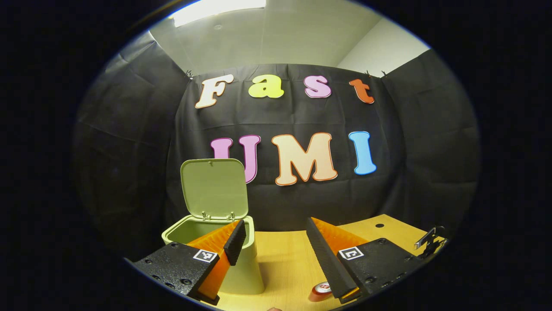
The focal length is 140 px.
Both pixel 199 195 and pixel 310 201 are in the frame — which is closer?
pixel 199 195

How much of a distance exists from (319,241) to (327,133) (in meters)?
0.731

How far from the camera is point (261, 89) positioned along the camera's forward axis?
783 millimetres

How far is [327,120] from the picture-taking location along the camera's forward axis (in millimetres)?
742

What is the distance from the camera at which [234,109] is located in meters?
0.768

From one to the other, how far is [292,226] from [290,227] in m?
0.014

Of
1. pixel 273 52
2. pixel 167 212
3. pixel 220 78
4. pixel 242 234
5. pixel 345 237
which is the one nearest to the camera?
pixel 345 237

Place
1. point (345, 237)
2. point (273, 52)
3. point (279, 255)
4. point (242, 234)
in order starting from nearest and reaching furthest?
point (345, 237), point (242, 234), point (279, 255), point (273, 52)

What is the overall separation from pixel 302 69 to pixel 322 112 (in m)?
0.417

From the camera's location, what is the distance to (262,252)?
48.9 cm

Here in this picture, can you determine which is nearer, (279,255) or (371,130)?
(279,255)

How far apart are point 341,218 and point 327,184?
271mm

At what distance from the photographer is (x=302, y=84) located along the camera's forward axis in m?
0.777

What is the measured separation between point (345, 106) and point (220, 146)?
2.683ft

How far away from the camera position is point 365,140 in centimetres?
69.8

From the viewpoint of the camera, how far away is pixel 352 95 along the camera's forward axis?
74.0cm

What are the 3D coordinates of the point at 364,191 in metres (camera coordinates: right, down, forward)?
(0.524, 0.237, 0.672)

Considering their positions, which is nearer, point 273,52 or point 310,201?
point 310,201

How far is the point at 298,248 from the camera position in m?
0.509

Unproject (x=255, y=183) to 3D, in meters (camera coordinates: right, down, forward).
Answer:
(-0.113, 0.165, 0.736)

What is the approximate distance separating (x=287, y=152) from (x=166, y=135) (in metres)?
0.787

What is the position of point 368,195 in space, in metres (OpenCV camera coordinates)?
(0.558, 0.268, 0.666)

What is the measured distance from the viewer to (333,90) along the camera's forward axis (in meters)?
0.753
